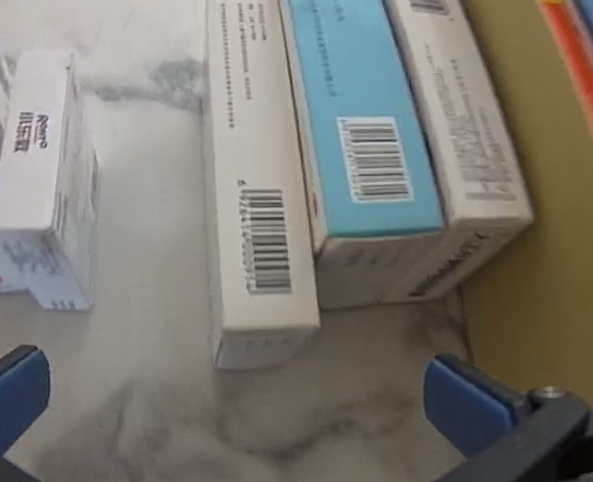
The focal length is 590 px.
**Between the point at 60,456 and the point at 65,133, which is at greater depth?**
point at 60,456

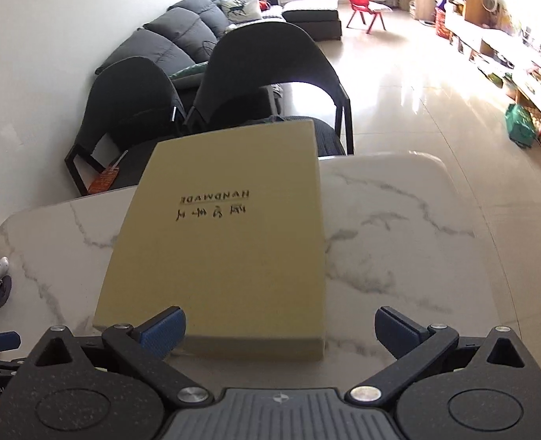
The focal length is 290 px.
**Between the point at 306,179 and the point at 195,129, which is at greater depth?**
point at 195,129

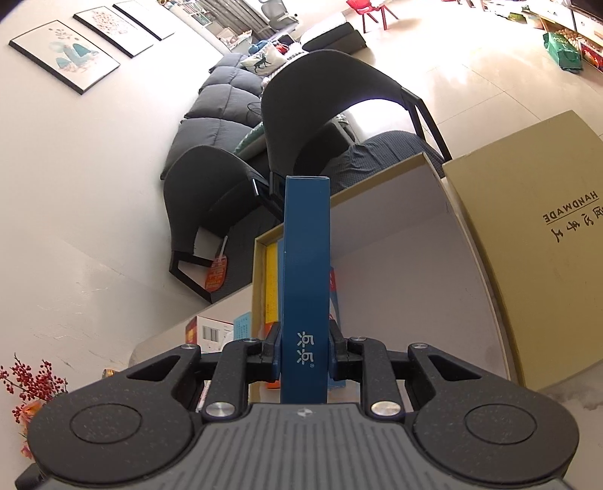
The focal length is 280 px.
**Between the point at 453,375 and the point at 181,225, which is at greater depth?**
point at 181,225

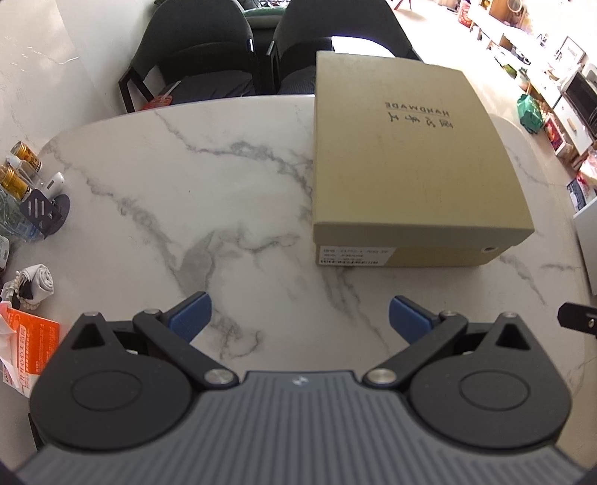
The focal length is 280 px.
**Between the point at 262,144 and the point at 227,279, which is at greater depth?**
point at 262,144

